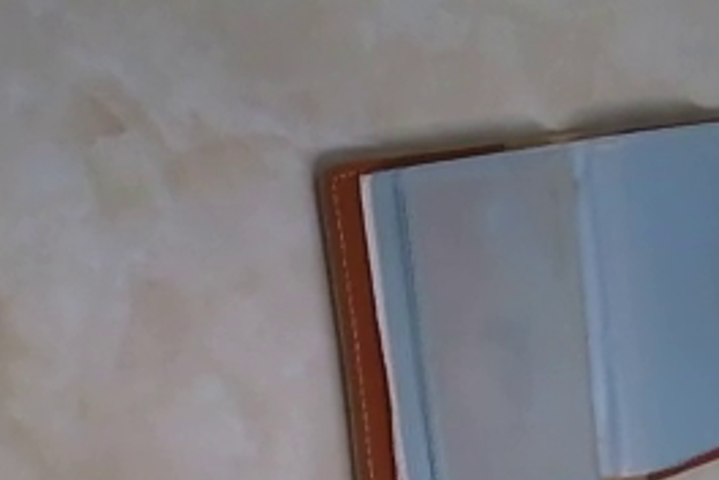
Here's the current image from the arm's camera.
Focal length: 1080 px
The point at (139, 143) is 0 millimeters above the table.
